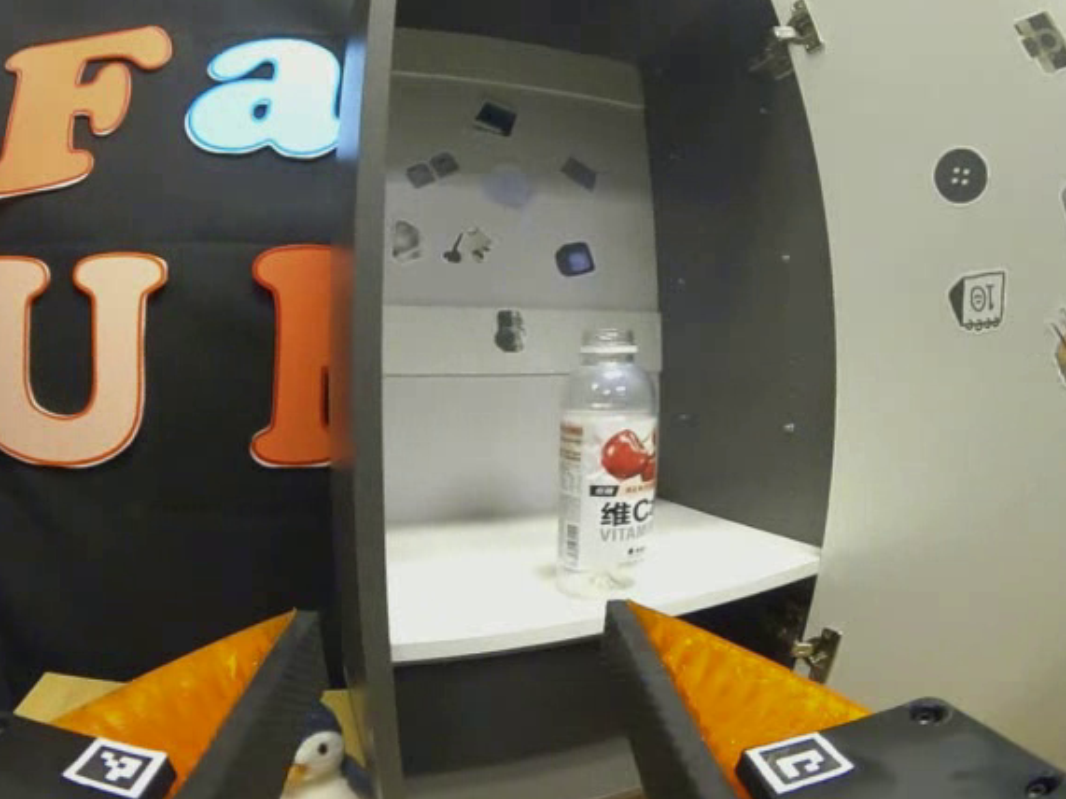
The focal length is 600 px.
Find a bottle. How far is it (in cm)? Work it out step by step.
Pixel: (605, 400)
Opposite edges: (560, 462), (655, 463)
Span in the image = sqrt((655 - 560)^2 + (463 - 462)^2) = 95 px
Actual span: about 6.0 cm
Depth = focal length * actual span / span in the image = 600 * 6.0 / 95 = 37.9 cm
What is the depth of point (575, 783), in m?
0.341
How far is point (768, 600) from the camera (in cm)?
42.1
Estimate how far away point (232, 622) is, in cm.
64.9
